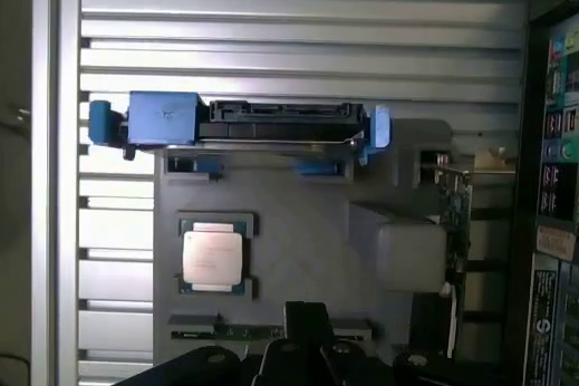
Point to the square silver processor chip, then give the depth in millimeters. (214,257), 312 millimeters
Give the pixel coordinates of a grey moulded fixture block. (302,257)
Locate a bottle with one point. The camera can't see the bottle from here.
